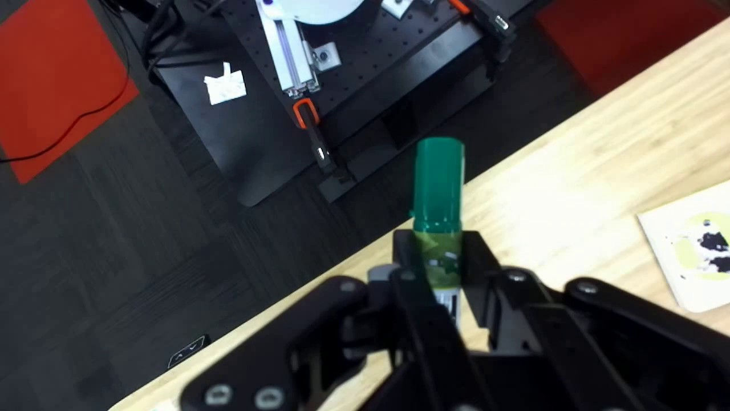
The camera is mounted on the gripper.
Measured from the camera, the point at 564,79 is 123cm away.
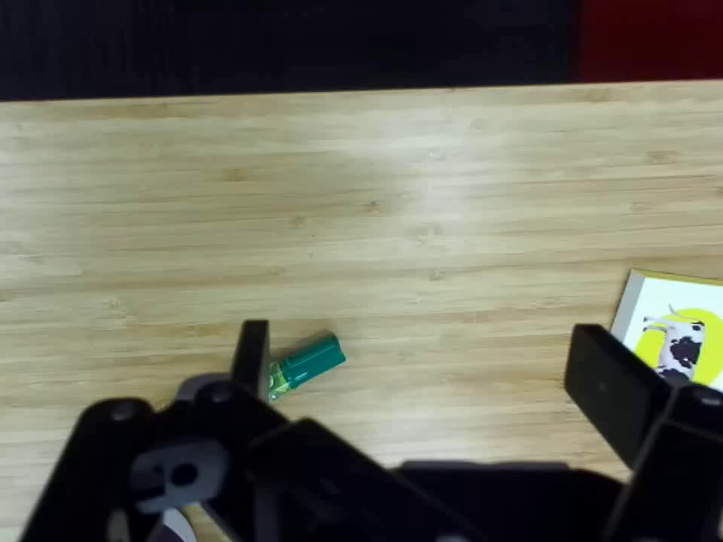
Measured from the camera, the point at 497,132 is 30cm away.
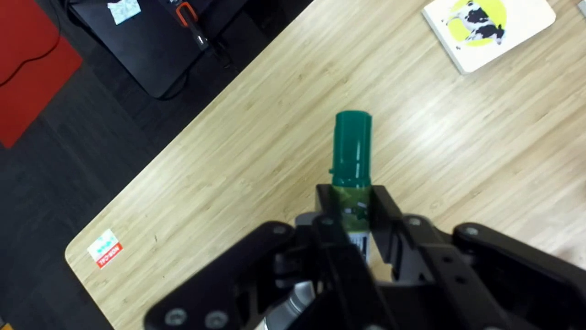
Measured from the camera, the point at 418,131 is 39cm away.
